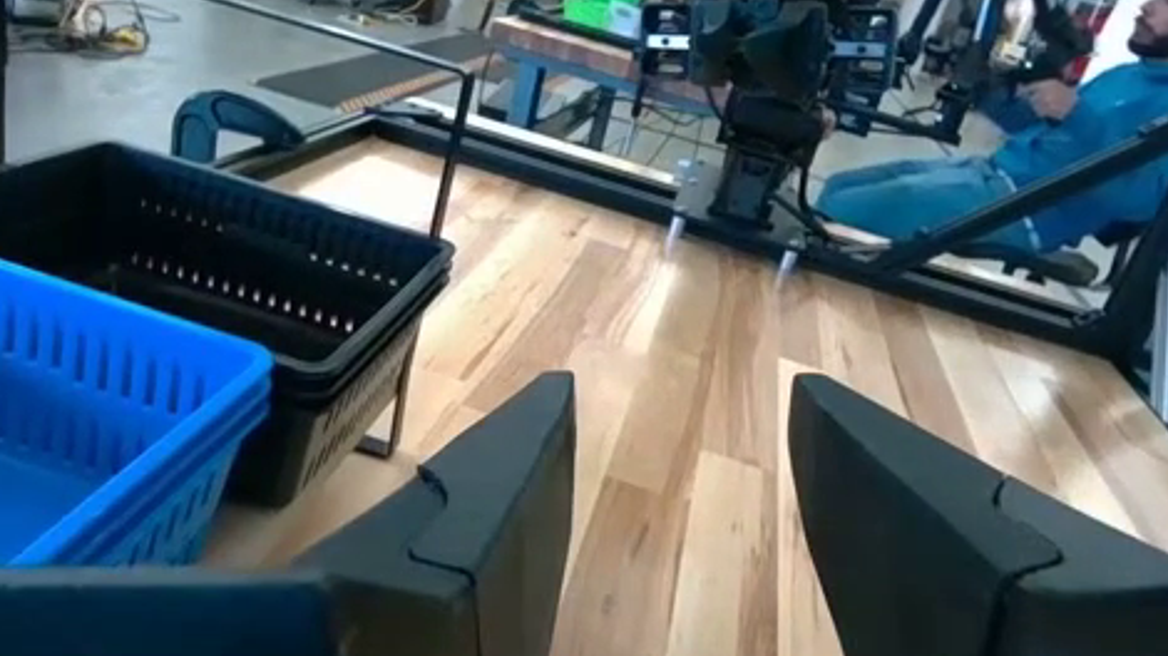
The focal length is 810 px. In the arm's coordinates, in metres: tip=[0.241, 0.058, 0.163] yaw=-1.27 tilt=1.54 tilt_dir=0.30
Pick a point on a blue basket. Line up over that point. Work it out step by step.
Blue basket: at (41, 413)
Where the gripper would land: below the image
Error right in the image: about -0.156 m
Error up in the image: about 0.100 m
Image right, in the arm's axes = (cos(yaw), sin(yaw)) = (cos(-1.27), sin(-1.27)) = (0.296, -0.955)
Image up, in the arm's axes = (-sin(yaw), cos(yaw)) = (0.955, 0.296)
Move = error right * image right + error up * image up = -0.156 * (0.296, -0.955) + 0.100 * (0.955, 0.296) = (0.049, 0.179) m
Goal = tip + move = (0.241, 0.058) + (0.049, 0.179) = (0.290, 0.237) m
Length of the move = sqrt(0.049^2 + 0.179^2) = 0.186 m
Already lined up (within 0.02 m)? 0.186 >= 0.02, so no
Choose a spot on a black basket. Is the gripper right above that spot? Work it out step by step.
Black basket: at (311, 279)
Where the gripper would land: below the image
Error right in the image: about -0.122 m
Error up in the image: about 0.216 m
Image right, in the arm's axes = (cos(yaw), sin(yaw)) = (cos(-1.27), sin(-1.27)) = (0.296, -0.955)
Image up, in the arm's axes = (-sin(yaw), cos(yaw)) = (0.955, 0.296)
Move = error right * image right + error up * image up = -0.122 * (0.296, -0.955) + 0.216 * (0.955, 0.296) = (0.170, 0.180) m
Goal = tip + move = (0.241, 0.058) + (0.170, 0.180) = (0.411, 0.238) m
Length of the move = sqrt(0.170^2 + 0.180^2) = 0.248 m
Lined up (within 0.02 m)? 0.248 >= 0.02, so no
